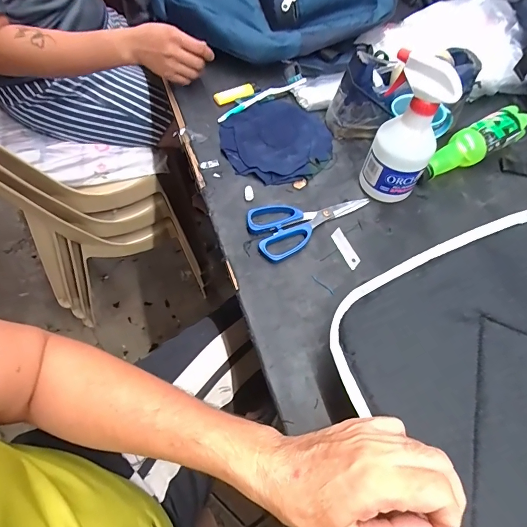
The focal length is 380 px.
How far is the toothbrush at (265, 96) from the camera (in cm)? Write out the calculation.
Edges: (218, 118), (305, 77)
True span parallel to the image plane ≈ 15.9 cm
Span in the image = √((305 - 218)² + (118 - 77)²) = 96 px
Distance from the camera = focal length × true span / span in the image = 380 × 15.9 / 96 = 62.9 cm
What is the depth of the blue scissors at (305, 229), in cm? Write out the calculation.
Edges: (247, 212), (369, 202)
True span parallel to the image plane ≈ 16.6 cm
Span in the image = √((369 - 247)² + (212 - 202)²) = 122 px
Distance from the camera = focal length × true span / span in the image = 380 × 16.6 / 122 = 51.7 cm
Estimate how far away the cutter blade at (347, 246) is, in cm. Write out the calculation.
Edges: (334, 231), (357, 267)
True span parallel to the image plane ≈ 5.6 cm
Span in the image = √((357 - 334)² + (267 - 231)²) = 43 px
Distance from the camera = focal length × true span / span in the image = 380 × 5.6 / 43 = 49.5 cm
